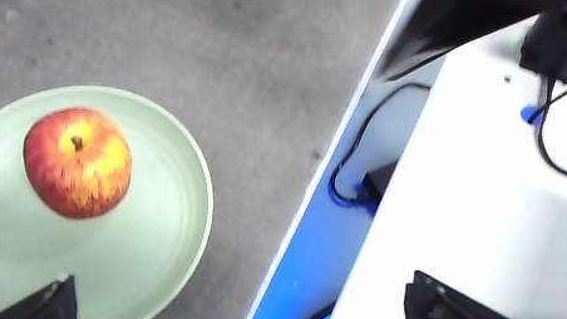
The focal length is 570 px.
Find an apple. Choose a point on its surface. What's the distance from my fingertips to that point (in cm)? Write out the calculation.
Where the fingertips would meet: at (243, 291), depth ~ 13.3 cm
Apple: at (77, 156), depth ~ 32.7 cm
Forward = object depth - fingertip depth = 32.7 - 13.3 = 19.4 cm
Right of the fingertips ~ -9.6 cm
Down from the fingertips ~ -3.9 cm
Distance = sqrt(forward**2 + right**2 + down**2) = sqrt(19.4**2 + (-9.6)**2 + (-3.9)**2) = 22.0 cm
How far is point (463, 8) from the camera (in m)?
0.30
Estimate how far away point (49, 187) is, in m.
0.33
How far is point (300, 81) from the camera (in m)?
0.47
